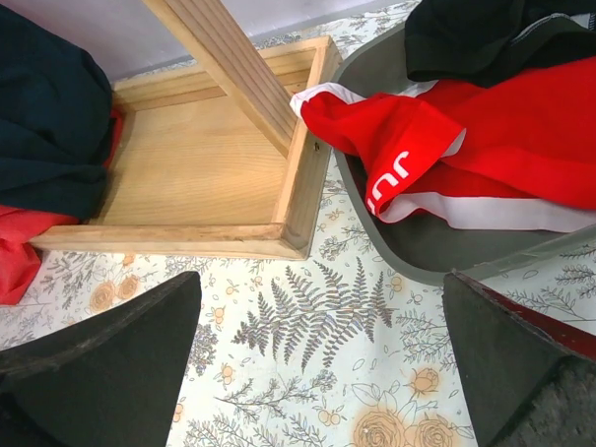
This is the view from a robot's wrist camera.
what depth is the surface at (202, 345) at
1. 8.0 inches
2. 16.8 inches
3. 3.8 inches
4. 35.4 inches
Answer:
2. 16.8 inches
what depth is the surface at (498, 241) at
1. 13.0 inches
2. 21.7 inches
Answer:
1. 13.0 inches
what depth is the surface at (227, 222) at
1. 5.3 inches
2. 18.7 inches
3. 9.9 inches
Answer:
2. 18.7 inches
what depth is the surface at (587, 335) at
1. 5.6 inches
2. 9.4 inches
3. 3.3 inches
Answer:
3. 3.3 inches
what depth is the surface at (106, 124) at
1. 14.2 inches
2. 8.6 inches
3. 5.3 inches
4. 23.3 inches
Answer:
4. 23.3 inches
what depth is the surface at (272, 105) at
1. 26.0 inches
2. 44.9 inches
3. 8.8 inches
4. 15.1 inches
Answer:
4. 15.1 inches
